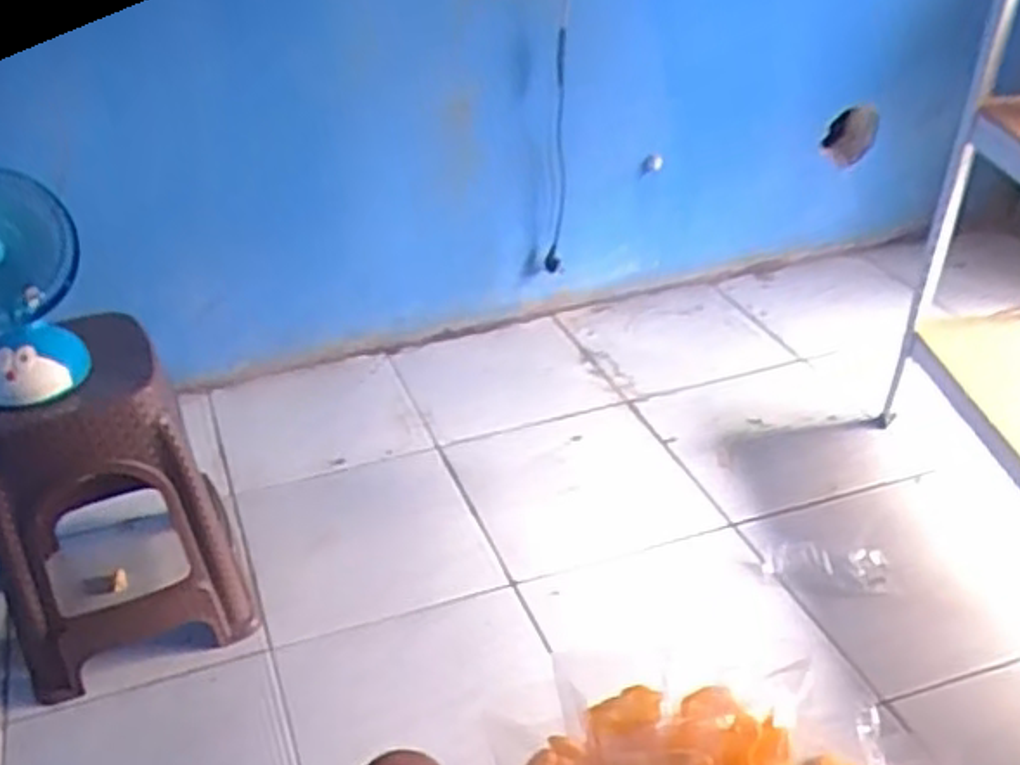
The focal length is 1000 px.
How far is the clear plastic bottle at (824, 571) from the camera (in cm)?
163.4
